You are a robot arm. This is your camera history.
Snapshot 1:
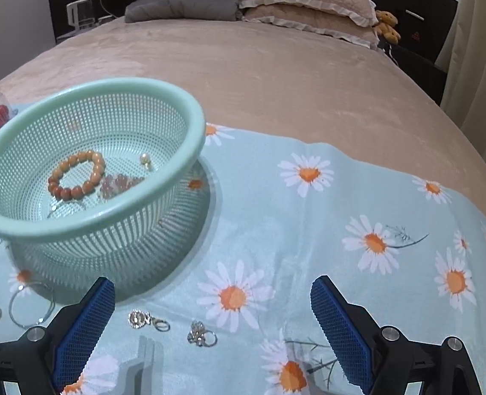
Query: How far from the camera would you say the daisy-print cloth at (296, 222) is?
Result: 22.5 cm
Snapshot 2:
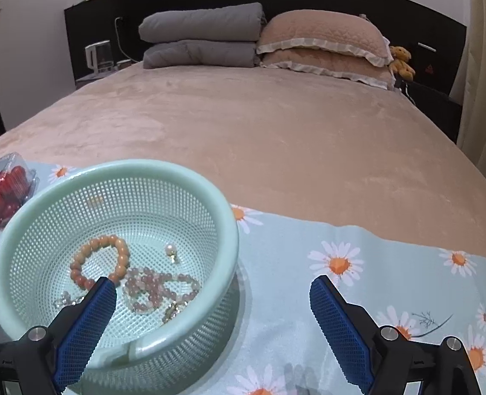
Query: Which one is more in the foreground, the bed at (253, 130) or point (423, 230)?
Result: Point (423, 230)
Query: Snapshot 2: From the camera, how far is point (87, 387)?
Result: 14.0 cm
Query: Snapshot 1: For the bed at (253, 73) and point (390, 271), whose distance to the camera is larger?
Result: The bed at (253, 73)
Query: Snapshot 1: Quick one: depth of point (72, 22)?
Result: 117.4 cm
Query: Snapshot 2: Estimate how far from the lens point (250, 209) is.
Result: 31.5 cm
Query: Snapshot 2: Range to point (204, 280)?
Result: 22.7 cm
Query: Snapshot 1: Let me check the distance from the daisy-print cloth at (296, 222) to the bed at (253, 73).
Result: 35.8 cm
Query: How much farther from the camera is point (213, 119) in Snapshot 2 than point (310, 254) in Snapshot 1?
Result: 34.5 cm
